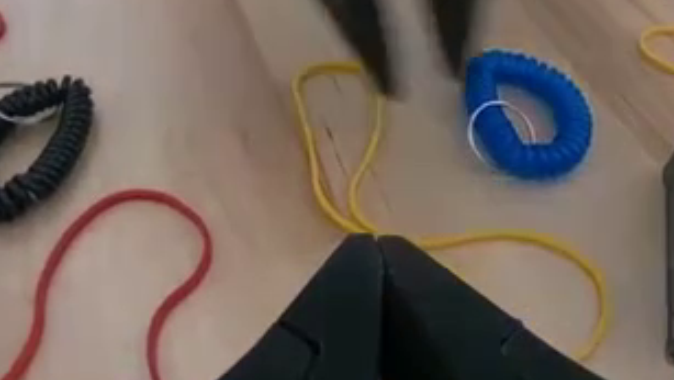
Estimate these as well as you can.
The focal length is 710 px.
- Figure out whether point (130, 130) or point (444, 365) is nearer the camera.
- Point (444, 365).
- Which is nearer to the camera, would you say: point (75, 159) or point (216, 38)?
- That's point (75, 159).
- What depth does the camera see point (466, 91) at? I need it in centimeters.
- It's about 25.2 cm away.
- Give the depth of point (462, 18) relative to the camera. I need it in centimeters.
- Approximately 22.0 cm.
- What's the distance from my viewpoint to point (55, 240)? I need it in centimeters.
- It's 20.8 cm away.
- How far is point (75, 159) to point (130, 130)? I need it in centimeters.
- ~2.2 cm
